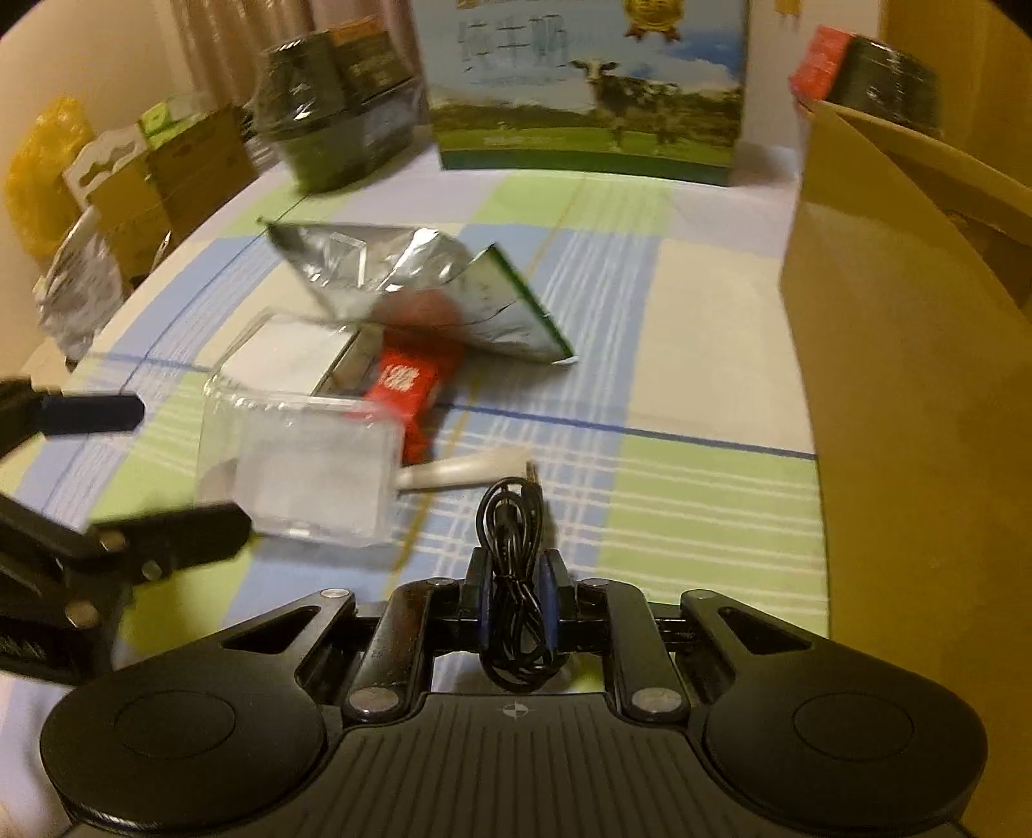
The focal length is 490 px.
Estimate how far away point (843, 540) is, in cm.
15.2
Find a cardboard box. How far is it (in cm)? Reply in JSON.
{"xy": [911, 341], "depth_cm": 10.8}
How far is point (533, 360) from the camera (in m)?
0.24
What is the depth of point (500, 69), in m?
0.32
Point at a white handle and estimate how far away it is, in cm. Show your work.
Position in the image: (496, 463)
Endpoints: (396, 486), (530, 457)
Size in pixels = sqrt((530 - 396)^2 + (486 - 457)^2) = 137 px
True size ≈ 6.0 cm
Depth = focal length * true size / size in pixels = 490 * 6.0 / 137 = 21.5 cm
